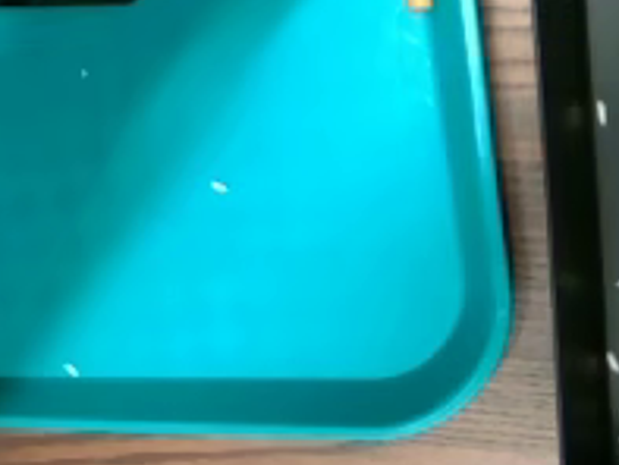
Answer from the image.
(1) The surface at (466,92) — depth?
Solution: Looks like 30.4 centimetres.
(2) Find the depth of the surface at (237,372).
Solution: It's roughly 35.7 centimetres from the lens.
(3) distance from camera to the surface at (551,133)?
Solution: 30.0 centimetres, roughly.
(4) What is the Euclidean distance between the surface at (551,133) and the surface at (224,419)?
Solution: I'd say 14.2 centimetres.
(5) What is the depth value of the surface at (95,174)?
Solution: Roughly 35.5 centimetres from the viewpoint.
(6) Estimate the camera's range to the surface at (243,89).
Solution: 33.1 centimetres.
